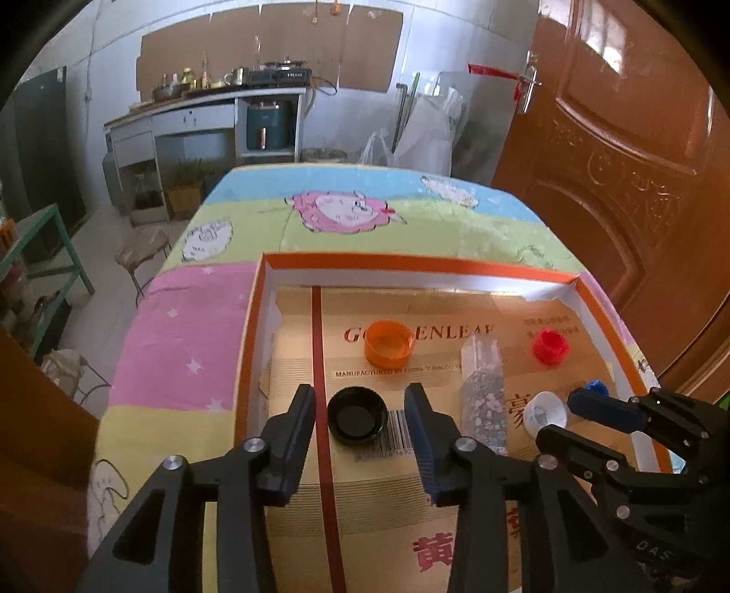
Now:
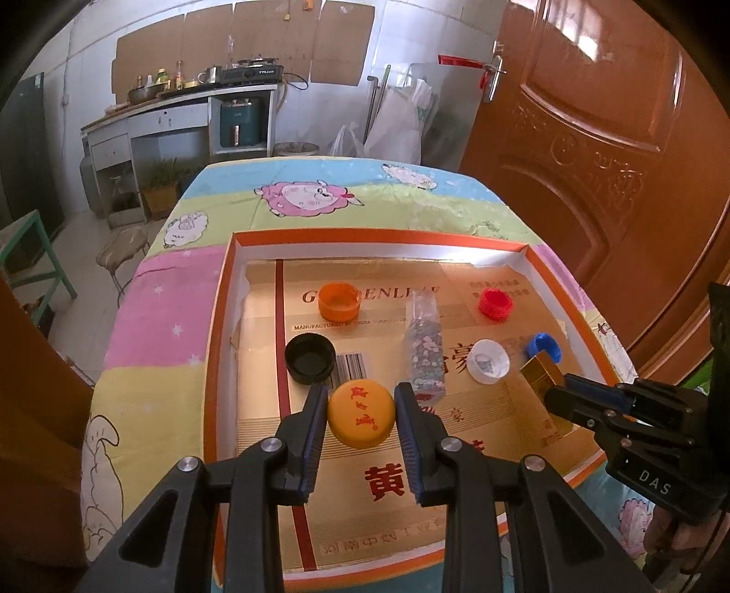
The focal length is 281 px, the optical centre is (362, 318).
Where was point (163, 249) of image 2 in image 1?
[180, 263]
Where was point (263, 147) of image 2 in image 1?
[291, 152]
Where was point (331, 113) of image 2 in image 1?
[359, 120]
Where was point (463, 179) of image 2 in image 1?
[503, 196]
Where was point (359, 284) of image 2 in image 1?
[409, 321]
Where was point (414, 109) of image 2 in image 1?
[446, 119]
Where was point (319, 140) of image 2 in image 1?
[348, 147]
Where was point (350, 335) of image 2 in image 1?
[401, 387]
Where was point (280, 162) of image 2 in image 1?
[312, 169]
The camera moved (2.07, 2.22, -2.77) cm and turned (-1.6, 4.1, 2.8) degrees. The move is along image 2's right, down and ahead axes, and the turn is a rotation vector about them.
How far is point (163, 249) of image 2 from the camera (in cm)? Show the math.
Same point in image 1: (180, 263)
Lens distortion: too large to triangulate
Depth by eye ≈ 22.1 cm
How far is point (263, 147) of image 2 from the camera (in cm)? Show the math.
Same point in image 1: (291, 152)
Lens distortion: too large to triangulate
Depth by eye ≈ 126.5 cm
